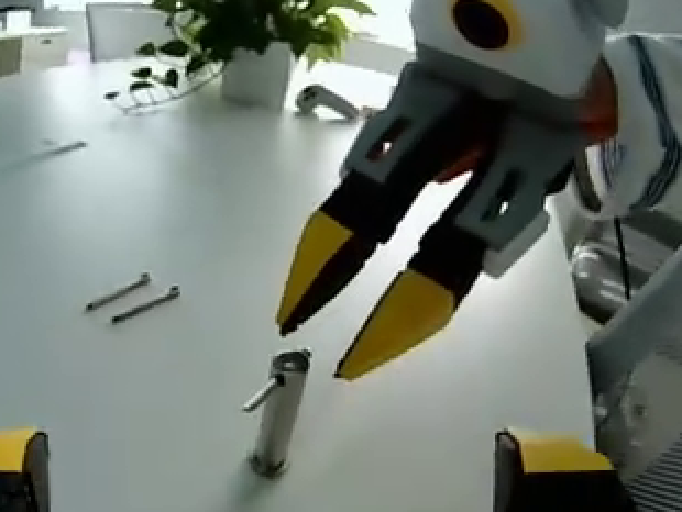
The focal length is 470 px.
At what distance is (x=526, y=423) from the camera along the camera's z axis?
0.248m

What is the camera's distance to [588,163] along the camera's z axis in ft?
0.776

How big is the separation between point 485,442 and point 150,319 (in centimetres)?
20.3

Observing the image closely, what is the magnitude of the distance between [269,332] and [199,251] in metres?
0.101

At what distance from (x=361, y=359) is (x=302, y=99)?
0.778m

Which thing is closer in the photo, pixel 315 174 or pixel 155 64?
pixel 315 174

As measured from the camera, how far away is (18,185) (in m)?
0.366

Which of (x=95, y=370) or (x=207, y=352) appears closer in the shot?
(x=95, y=370)

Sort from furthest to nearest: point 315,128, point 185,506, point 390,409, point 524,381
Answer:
point 315,128, point 524,381, point 390,409, point 185,506

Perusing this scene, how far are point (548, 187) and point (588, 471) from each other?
4.61 inches

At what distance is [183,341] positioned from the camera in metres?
0.248

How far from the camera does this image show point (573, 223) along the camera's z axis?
1.185 metres

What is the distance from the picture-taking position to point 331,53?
88.0cm

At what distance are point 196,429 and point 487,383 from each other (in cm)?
17.5

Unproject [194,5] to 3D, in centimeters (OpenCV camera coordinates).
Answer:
(-24.2, -44.0, 70.0)

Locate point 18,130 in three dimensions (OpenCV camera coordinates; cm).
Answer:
(-43.1, -17.0, 50.4)

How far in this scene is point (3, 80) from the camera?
79.4 centimetres

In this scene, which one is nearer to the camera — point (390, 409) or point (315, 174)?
point (390, 409)

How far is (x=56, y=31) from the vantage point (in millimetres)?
2505

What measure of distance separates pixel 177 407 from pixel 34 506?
0.137m

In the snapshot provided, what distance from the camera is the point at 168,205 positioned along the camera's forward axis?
1.297 feet

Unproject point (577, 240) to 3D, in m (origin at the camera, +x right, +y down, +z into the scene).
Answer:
(0.686, -0.037, 1.221)

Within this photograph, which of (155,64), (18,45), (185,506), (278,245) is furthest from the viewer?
(18,45)
